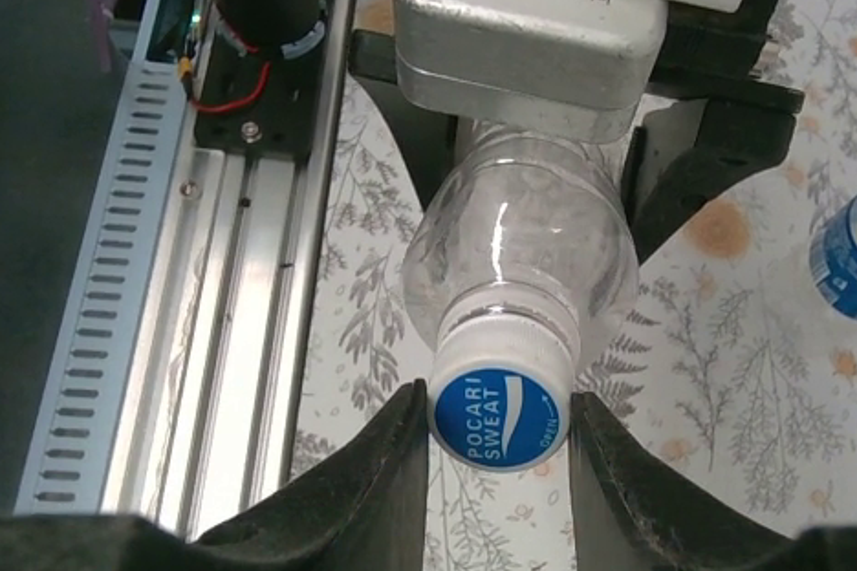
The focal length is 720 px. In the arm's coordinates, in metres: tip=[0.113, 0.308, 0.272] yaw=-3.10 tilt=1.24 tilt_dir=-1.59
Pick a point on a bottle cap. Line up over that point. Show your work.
Bottle cap: at (499, 418)
Going straight down, the gripper lands at: (502, 406)
Offset right in the image: about -0.002 m
Offset up in the image: about -0.005 m
Image right, in the arm's axes = (cos(yaw), sin(yaw)) = (cos(-3.10), sin(-3.10)) = (-0.999, -0.042)
Image up, in the arm's axes = (-sin(yaw), cos(yaw)) = (0.042, -0.999)
Move = offset right * image right + offset up * image up = -0.002 * (-0.999, -0.042) + (-0.005) * (0.042, -0.999) = (0.002, 0.005) m
New position = tip + move = (0.113, 0.308) + (0.002, 0.005) = (0.115, 0.313) m
Distance to move = sqrt(0.002^2 + 0.005^2) = 0.005 m
Lined up already (within 0.02 m)? 0.005 < 0.02, so yes
